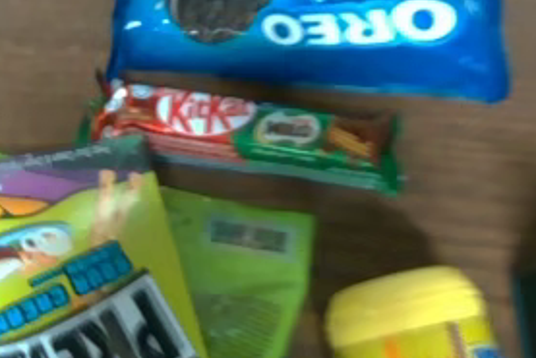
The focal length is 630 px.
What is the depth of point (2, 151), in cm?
27.3
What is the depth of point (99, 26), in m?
0.298
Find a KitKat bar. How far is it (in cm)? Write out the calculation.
Location: (208, 130)
Endpoints: (91, 110), (393, 154)
Size in the image = sqrt((393 - 91)^2 + (154 - 110)^2) = 305 px
Actual size: about 13.1 cm
Depth = focal length * actual size / size in the image = 630 * 13.1 / 305 = 27.1 cm
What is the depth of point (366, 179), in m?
0.272
